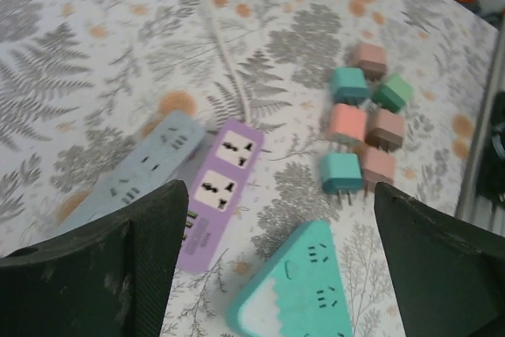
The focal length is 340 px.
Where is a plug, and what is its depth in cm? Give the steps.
Pixel: (368, 57)
Edges: (357, 46), (385, 73)
Size in pixels = sqrt((385 - 357)**2 + (73 - 46)**2) = 39 px
Real size ~ 5.5 cm
Depth = focal length * real size / size in pixels = 340 * 5.5 / 39 = 47.9 cm
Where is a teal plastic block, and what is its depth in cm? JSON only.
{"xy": [291, 310], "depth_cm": 31.0}
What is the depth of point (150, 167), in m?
0.335
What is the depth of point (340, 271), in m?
0.349
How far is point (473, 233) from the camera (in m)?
0.087
